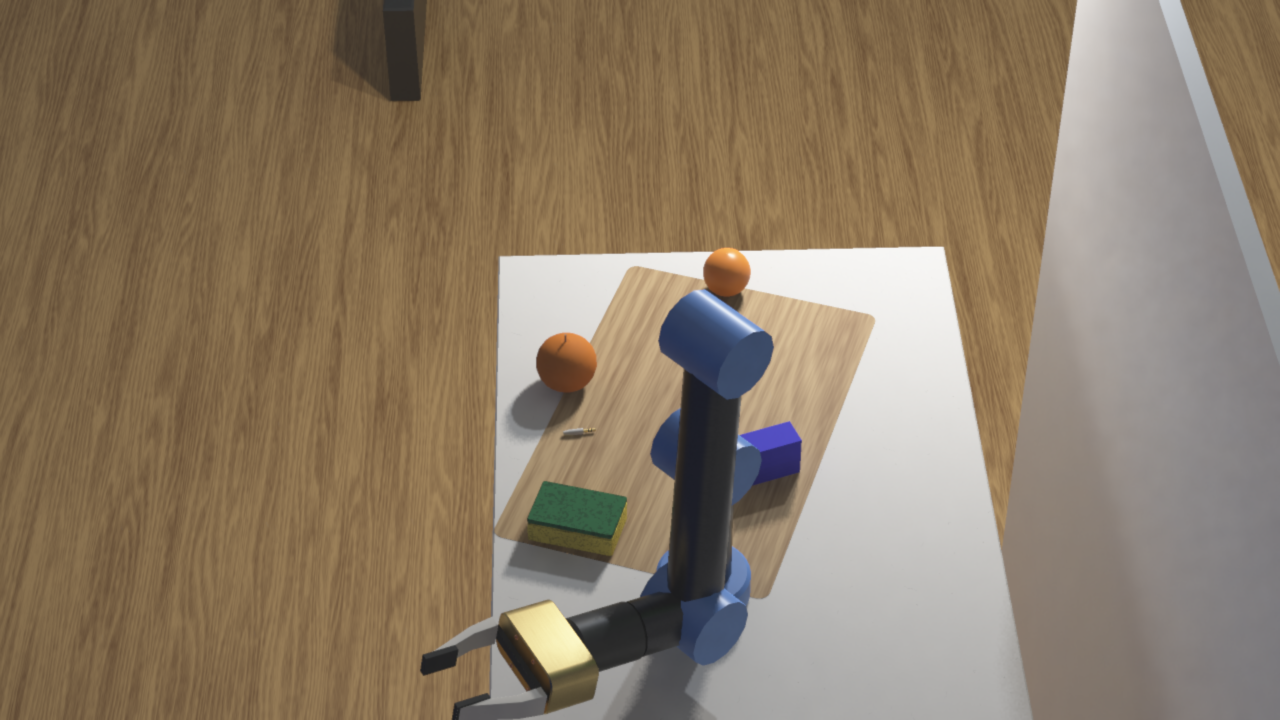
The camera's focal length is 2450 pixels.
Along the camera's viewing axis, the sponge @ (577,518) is 2.57 m out.
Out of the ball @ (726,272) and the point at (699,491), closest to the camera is the point at (699,491).
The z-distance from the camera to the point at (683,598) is 2.39 m.
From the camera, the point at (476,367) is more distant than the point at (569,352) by 1.37 m.
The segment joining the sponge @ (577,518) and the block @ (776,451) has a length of 0.23 m.
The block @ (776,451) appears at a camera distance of 2.63 m.
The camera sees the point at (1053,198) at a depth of 2.90 m.
